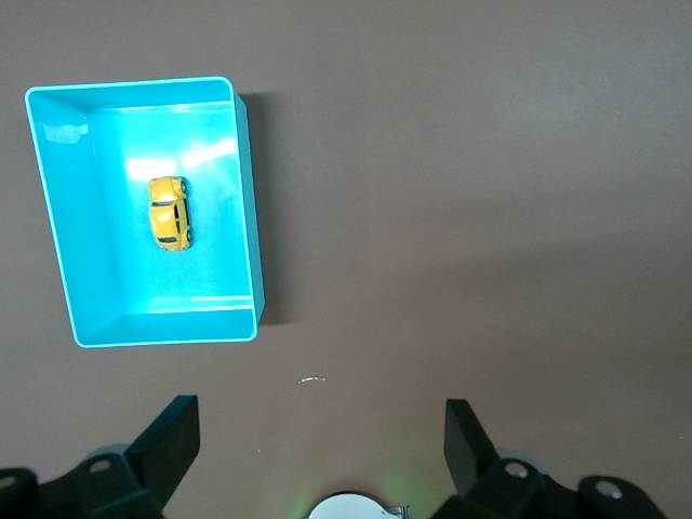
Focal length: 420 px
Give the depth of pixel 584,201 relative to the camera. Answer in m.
0.603 m.
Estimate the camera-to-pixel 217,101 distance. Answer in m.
0.566 m.
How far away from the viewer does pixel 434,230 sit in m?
0.612 m.
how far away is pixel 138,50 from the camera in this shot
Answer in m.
0.557 m.
